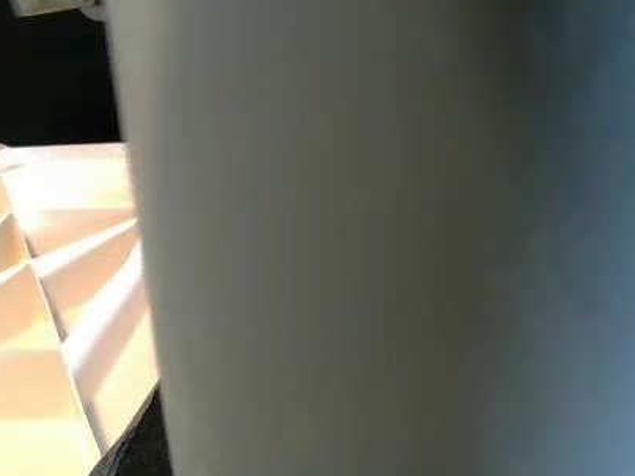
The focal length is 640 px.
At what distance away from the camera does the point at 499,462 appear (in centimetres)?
5.2

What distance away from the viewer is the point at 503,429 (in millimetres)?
51

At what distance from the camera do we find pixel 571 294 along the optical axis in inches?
1.85

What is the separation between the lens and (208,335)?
5.6 centimetres

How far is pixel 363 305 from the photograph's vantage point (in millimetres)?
49

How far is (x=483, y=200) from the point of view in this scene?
0.045m

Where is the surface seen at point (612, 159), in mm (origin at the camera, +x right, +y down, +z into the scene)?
(20, -5, 44)

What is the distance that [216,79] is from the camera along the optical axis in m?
0.048

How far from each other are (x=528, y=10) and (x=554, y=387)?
0.093 ft

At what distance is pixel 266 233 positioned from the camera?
0.164 ft

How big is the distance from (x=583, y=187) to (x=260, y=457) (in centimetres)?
3.6

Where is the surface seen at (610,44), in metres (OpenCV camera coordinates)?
(0.019, -0.013, 0.042)

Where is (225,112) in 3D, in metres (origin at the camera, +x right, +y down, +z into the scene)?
(-0.007, -0.009, 0.048)

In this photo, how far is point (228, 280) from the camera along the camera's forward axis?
0.173 ft

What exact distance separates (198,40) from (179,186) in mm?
12
